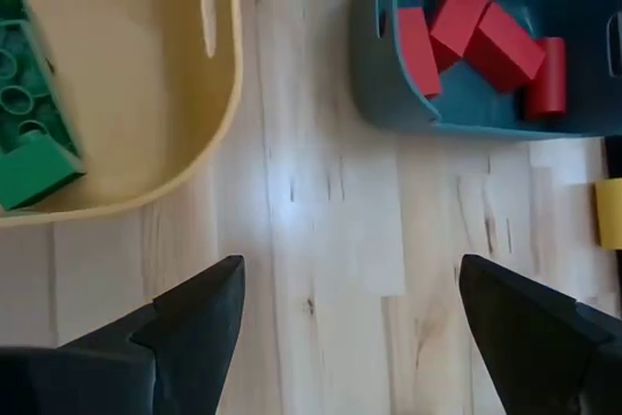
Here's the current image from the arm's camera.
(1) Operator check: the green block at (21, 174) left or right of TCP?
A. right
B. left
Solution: B
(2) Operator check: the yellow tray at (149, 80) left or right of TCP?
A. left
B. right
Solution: A
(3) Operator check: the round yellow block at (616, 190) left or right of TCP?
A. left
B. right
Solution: B
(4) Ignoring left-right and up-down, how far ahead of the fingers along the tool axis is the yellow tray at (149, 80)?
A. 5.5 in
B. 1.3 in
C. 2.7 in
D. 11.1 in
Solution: A
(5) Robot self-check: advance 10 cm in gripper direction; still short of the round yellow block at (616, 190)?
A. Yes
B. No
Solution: A
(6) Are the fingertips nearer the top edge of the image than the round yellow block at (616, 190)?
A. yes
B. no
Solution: B
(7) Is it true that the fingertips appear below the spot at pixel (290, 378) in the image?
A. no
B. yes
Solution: A
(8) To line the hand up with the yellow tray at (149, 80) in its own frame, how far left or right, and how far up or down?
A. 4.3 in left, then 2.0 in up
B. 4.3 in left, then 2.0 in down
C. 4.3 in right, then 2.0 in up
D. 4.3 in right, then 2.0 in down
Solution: A
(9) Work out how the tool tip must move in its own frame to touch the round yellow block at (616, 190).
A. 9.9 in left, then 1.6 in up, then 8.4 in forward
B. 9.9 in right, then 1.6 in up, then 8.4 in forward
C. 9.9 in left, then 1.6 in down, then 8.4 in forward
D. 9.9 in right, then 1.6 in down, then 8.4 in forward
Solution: D
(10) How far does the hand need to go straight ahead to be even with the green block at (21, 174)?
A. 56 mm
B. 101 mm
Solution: A
